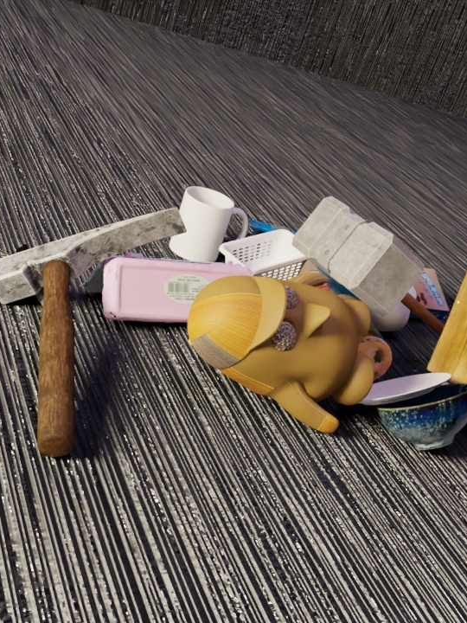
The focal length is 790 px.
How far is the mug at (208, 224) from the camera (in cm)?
118.7
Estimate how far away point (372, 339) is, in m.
1.048
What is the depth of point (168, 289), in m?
0.955
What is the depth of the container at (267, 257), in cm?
116.8
